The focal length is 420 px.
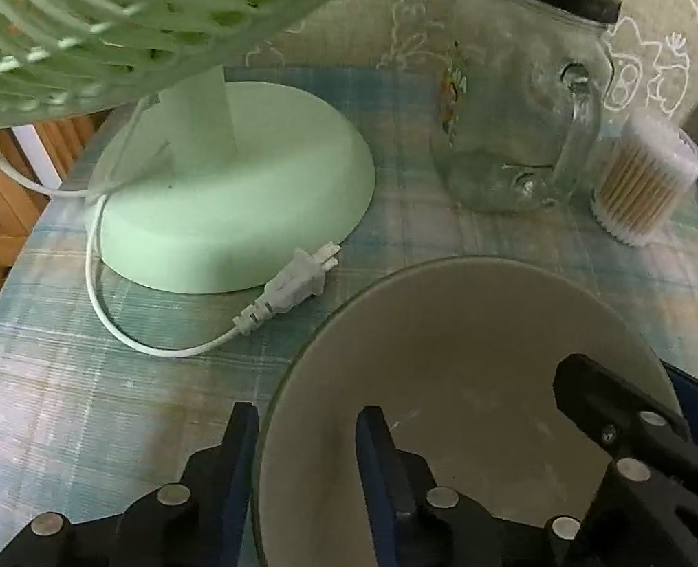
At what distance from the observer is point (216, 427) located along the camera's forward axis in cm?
15.6

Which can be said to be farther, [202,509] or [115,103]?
[115,103]

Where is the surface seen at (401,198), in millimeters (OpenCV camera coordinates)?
(30, -48, 236)

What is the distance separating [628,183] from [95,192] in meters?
0.311

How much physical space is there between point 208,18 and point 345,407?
4.32 inches

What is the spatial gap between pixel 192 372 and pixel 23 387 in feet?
0.295

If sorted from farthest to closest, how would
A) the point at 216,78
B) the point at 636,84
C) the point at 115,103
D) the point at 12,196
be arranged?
1. the point at 12,196
2. the point at 636,84
3. the point at 216,78
4. the point at 115,103

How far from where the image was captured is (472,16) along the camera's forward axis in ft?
0.530

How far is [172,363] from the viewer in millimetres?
170

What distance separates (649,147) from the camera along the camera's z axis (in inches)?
7.37

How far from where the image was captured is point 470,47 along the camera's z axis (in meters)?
0.171

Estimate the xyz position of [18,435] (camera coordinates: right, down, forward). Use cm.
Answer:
(-14.9, 6.9, 14.0)

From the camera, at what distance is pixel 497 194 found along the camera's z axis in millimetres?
217

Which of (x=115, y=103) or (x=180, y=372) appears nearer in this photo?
(x=115, y=103)

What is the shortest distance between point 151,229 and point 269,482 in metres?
0.149

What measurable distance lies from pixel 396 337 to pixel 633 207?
197 millimetres

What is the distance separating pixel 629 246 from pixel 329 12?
26.1cm

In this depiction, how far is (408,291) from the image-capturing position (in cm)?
12.0

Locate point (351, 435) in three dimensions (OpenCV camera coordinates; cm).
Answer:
(0.1, 4.6, 12.3)

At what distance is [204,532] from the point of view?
6.5cm

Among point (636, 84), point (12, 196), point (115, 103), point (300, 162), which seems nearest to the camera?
point (115, 103)

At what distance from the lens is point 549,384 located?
0.440 ft
